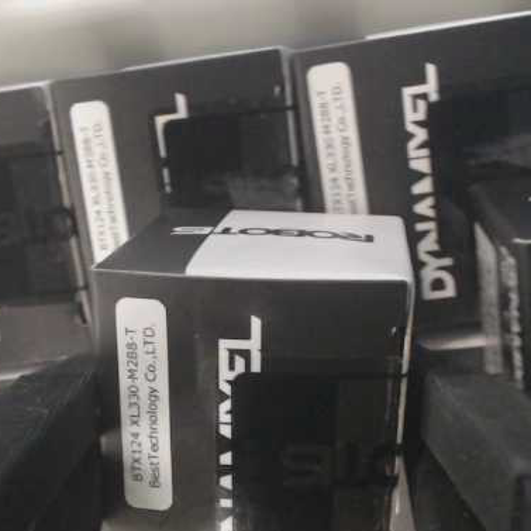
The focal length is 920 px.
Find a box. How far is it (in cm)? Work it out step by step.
Location: (416, 113)
Edge pixels: (418, 28), (452, 325)
Size in pixels = sqrt((452 - 418)**2 + (325 - 28)**2) = 299 px
Actual size ~ 5.8 cm
Depth = focal length * actual size / size in pixels = 920 * 5.8 / 299 = 17.8 cm
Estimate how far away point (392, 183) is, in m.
0.18
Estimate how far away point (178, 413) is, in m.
0.14
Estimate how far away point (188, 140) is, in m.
0.18
